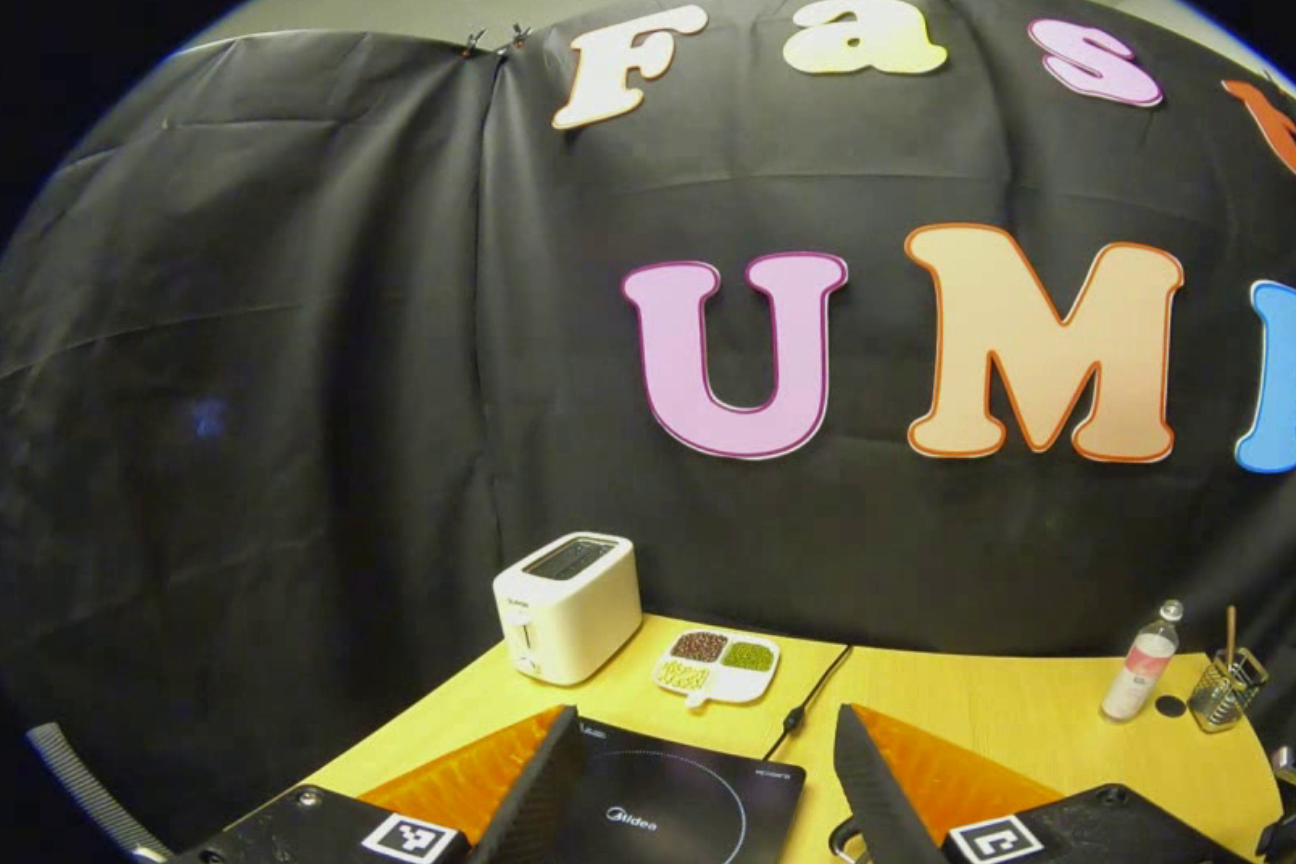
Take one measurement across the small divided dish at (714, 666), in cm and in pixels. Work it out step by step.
True size ≈ 16.1 cm
Edge pixels: (653, 668), (776, 668)
Size in pixels = 776 − 653 = 123 px
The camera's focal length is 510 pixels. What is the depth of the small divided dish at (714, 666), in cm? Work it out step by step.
Distance = focal length × true size ÷ size in pixels = 510 × 16.1 ÷ 123 = 66.8 cm
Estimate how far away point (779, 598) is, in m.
0.702
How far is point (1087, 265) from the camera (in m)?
0.424
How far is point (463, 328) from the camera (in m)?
0.741
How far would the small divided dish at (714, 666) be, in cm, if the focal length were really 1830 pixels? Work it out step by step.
Distance = focal length × true size ÷ size in pixels = 1830 × 16.1 ÷ 123 = 239.5 cm
